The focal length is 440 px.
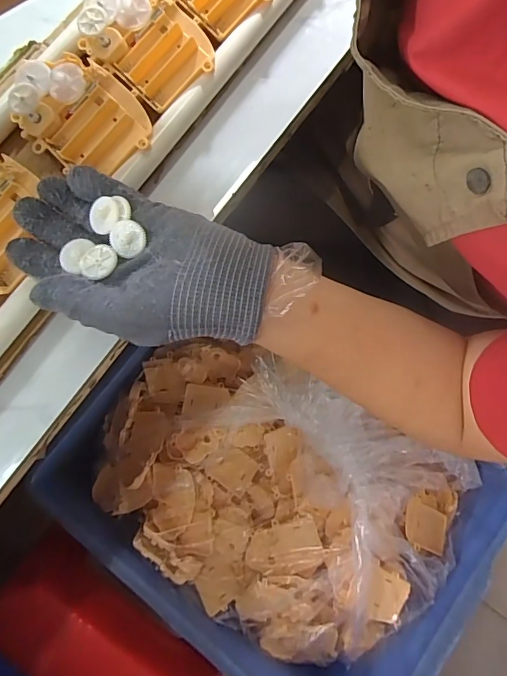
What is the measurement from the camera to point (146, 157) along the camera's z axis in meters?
0.29

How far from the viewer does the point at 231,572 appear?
25.71 inches

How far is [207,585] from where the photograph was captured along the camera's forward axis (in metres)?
0.66

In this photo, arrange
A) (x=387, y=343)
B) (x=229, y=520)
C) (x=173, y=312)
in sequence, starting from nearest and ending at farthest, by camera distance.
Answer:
(x=173, y=312)
(x=387, y=343)
(x=229, y=520)

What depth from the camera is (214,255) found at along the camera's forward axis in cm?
23.0

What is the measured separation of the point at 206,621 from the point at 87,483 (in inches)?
9.41

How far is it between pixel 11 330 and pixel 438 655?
629 millimetres

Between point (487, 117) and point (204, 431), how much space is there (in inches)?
20.67

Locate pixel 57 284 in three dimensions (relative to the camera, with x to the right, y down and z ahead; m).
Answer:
(-0.104, -0.032, 0.235)

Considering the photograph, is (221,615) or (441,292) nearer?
(441,292)

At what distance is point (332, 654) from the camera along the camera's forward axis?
68.3 cm

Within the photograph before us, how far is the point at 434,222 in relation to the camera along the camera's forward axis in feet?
0.81

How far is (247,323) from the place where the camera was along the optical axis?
23.4 centimetres

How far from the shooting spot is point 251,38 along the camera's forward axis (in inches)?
11.79

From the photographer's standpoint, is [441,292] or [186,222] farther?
[441,292]

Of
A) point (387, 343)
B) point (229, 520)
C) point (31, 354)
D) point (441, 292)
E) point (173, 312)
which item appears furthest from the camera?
point (229, 520)

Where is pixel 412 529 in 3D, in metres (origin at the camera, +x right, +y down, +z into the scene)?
(0.214, 0.241, 0.654)

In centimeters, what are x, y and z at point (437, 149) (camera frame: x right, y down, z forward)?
(10.2, -10.6, 22.7)

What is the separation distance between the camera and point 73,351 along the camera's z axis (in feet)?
1.05

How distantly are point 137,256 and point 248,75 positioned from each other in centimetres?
18.3

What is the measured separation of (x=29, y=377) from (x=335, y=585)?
48.4 cm

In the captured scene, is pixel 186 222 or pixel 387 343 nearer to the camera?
pixel 186 222

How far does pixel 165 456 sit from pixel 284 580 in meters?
0.22
